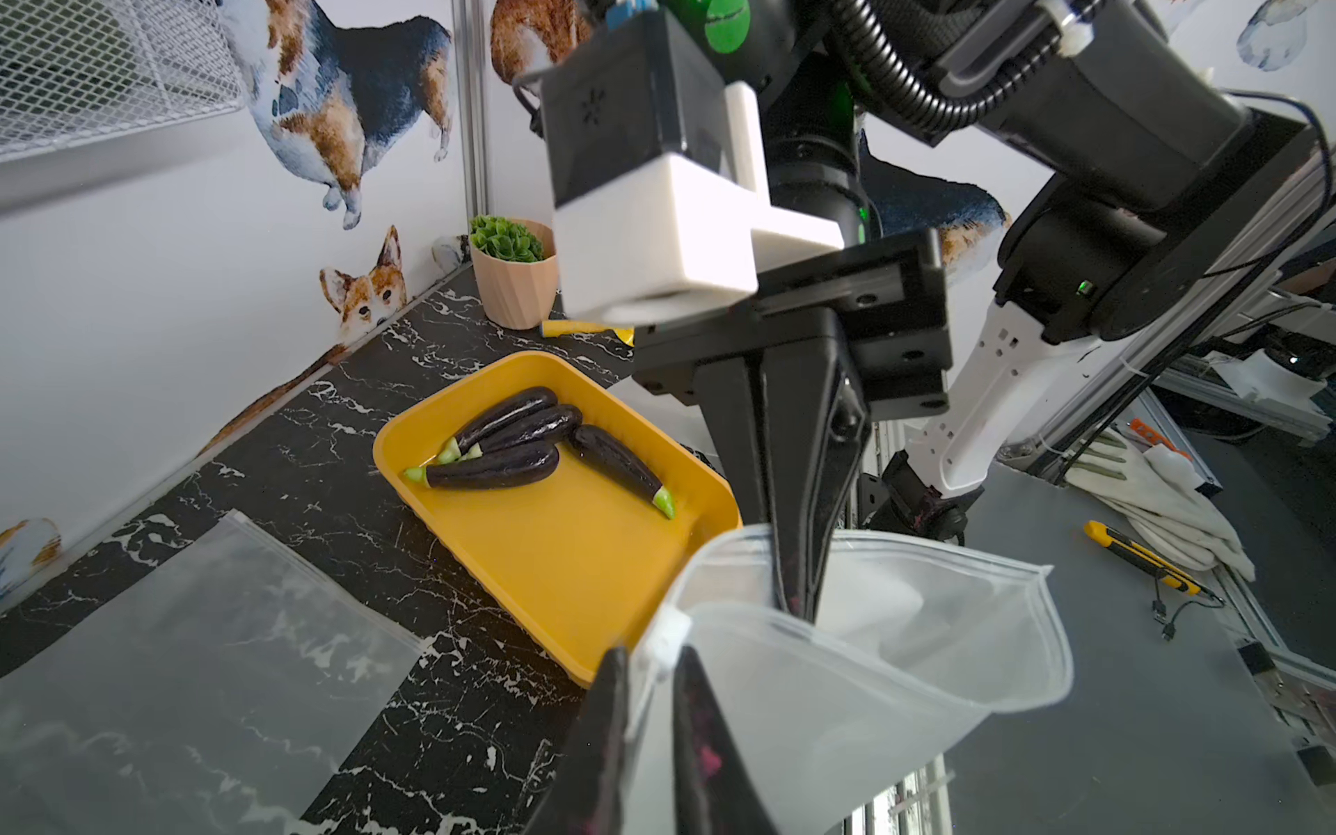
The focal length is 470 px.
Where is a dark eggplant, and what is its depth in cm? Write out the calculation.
Position in the image: (522, 465)
Edges: (427, 484), (559, 457)
Span in the image = √((559 - 427)² + (484 - 457)²) = 135 px
True span ≈ 14.0 cm
Depth = focal length × true span / span in the image = 470 × 14.0 / 135 = 48.7 cm
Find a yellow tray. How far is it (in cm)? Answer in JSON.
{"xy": [573, 552], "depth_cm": 49.8}
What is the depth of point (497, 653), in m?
0.426
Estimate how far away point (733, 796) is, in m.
0.062
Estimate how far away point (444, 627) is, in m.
0.432
